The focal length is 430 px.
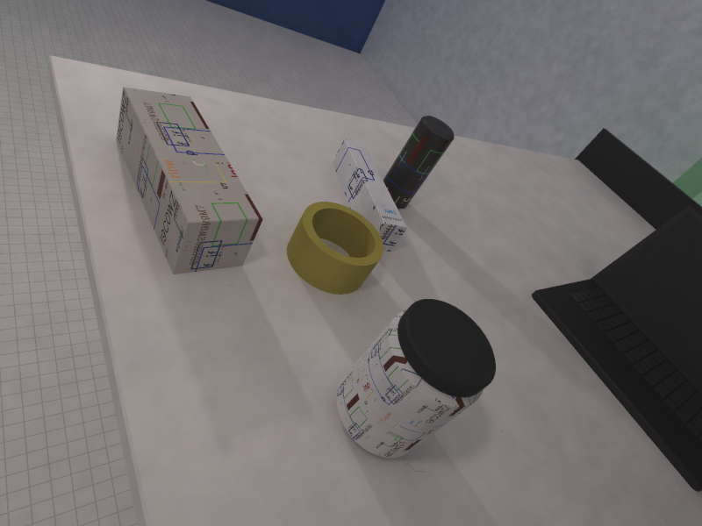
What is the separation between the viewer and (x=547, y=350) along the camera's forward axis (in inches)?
23.09

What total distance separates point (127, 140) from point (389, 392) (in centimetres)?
36.6

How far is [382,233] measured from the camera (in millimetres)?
543

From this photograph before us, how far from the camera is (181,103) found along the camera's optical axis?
18.46 inches

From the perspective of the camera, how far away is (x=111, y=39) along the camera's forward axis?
7.794ft

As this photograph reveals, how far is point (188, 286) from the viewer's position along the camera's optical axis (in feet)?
1.293

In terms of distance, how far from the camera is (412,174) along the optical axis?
0.616 m

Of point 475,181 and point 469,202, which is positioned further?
point 475,181

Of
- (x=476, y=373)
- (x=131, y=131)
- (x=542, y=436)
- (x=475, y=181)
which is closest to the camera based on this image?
(x=476, y=373)

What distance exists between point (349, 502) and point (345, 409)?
0.067 metres

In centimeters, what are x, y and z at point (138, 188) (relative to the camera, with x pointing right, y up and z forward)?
(-21.7, 7.5, 44.3)

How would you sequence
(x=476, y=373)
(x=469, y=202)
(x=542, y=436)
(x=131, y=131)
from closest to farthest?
(x=476, y=373) → (x=131, y=131) → (x=542, y=436) → (x=469, y=202)

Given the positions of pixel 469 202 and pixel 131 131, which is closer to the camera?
pixel 131 131

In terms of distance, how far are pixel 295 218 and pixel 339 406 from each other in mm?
248

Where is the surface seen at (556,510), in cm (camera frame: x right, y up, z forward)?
(19.4, -23.3, 40.9)

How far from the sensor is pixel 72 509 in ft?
3.137

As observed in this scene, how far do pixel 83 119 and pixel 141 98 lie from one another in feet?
0.306

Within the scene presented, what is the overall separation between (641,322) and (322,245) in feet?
1.978

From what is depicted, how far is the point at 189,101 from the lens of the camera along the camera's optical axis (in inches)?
18.91

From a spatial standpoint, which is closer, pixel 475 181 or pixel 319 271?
pixel 319 271

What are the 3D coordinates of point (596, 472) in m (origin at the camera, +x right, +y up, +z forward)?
(0.264, -0.225, 0.468)

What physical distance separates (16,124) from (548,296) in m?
1.937

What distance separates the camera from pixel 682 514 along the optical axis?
48.4 cm
